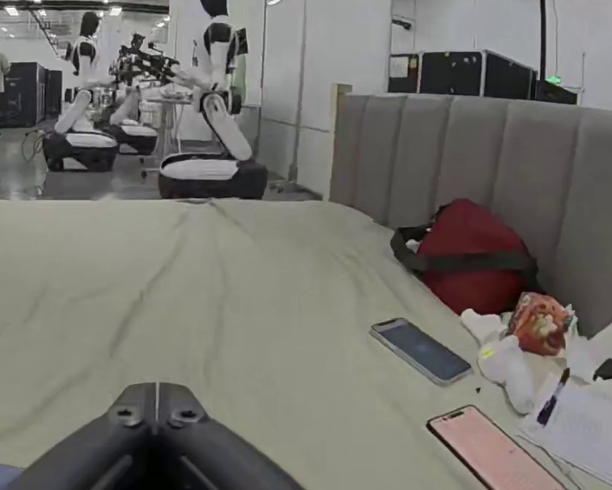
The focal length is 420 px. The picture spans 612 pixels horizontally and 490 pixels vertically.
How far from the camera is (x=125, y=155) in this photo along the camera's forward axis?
4482mm

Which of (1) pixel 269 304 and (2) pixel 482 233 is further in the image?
(2) pixel 482 233

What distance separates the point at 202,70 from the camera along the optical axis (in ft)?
7.981

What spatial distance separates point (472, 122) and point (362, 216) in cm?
44.3

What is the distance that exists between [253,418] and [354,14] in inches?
120.07

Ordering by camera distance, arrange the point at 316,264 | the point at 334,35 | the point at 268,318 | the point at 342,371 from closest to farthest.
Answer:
1. the point at 342,371
2. the point at 268,318
3. the point at 316,264
4. the point at 334,35

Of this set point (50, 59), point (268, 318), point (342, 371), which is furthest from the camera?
point (50, 59)

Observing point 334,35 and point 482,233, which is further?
point 334,35

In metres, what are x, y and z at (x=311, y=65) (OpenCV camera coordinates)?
(0.109, -1.449, 3.293)

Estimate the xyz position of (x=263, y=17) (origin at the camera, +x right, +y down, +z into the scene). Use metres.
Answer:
(-0.313, -2.325, 3.939)

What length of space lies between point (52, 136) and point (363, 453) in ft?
12.701

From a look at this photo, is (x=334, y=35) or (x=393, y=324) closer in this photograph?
(x=393, y=324)

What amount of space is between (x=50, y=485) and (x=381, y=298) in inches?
26.36

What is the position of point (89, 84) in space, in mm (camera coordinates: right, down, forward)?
(-1884, -1461, 3229)

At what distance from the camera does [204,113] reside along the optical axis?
8.528 ft

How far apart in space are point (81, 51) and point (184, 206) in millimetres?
3014

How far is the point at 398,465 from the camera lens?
0.359m

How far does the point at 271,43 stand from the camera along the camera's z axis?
3.806 metres

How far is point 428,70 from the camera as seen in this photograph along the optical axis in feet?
14.061

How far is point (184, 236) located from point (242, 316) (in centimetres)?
35.4

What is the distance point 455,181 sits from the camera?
87.5 centimetres

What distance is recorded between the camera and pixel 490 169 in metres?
0.789

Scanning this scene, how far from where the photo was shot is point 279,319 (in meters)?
0.584
